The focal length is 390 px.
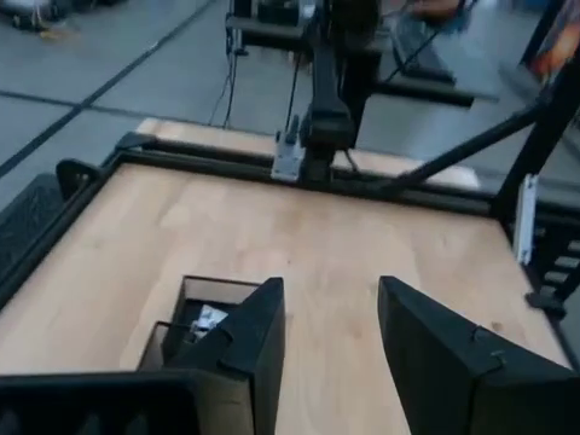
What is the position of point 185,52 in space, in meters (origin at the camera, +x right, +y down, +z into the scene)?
(-0.936, -1.479, 3.527)

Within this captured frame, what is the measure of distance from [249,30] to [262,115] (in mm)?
1775

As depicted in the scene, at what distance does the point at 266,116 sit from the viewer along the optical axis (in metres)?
2.794

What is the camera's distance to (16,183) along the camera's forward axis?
191.5cm

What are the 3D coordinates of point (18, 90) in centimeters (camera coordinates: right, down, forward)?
(-180.4, -84.9, 262.0)

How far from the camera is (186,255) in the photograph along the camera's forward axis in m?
0.568

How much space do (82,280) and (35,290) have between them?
0.174ft

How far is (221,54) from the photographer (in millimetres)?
3593

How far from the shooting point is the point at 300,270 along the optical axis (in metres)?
0.574

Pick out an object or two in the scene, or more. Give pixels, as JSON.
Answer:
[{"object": "organizer", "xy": [197, 329]}]

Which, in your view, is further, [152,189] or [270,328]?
[152,189]

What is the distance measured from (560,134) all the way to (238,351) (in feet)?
2.366

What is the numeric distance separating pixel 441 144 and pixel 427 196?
2.303 m

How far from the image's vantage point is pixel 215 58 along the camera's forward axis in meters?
3.523

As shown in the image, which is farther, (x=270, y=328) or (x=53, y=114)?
(x=53, y=114)

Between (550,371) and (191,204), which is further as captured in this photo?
(191,204)

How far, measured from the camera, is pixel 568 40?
330.5 cm

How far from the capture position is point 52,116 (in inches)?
95.37
